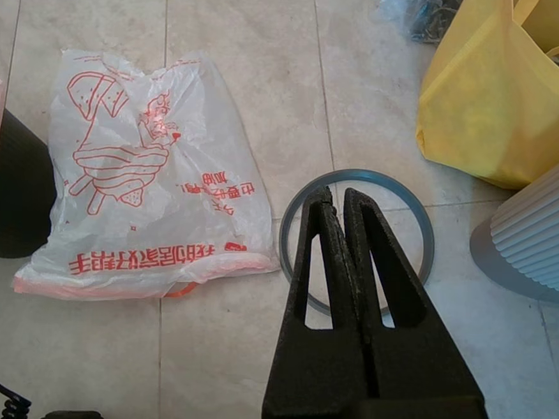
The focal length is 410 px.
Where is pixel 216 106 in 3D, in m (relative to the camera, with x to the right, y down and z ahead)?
(-0.107, -0.176, 0.707)

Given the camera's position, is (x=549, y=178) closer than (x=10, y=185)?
Yes

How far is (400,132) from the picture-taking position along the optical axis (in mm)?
748

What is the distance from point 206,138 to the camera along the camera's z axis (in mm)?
692

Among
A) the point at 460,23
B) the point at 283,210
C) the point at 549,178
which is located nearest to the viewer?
the point at 549,178

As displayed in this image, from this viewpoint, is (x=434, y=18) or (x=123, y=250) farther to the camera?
(x=434, y=18)

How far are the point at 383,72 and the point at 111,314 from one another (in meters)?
0.655

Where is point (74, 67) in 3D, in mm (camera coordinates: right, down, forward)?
(-335, -232, 693)

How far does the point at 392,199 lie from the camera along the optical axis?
707mm

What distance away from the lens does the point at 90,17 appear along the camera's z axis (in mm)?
872

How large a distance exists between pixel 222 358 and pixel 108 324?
0.629ft

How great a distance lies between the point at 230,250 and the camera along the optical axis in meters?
0.657

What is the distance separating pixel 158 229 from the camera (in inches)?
24.21

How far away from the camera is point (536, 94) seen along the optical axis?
0.436m

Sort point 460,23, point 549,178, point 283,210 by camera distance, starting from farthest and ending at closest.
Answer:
point 283,210 → point 460,23 → point 549,178

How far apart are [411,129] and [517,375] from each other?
0.452 meters

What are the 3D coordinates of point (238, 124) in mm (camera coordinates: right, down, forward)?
(-72, -149, 730)

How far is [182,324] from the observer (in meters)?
0.662

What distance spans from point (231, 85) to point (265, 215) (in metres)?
0.280

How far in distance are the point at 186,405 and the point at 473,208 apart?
574 millimetres

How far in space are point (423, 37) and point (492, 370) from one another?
61.4 cm

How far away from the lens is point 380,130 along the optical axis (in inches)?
29.54

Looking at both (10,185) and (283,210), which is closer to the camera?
(10,185)
